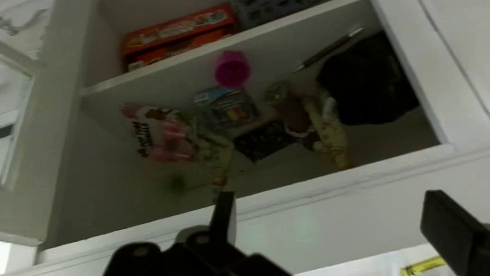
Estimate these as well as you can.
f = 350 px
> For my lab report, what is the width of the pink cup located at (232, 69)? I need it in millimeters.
56 mm
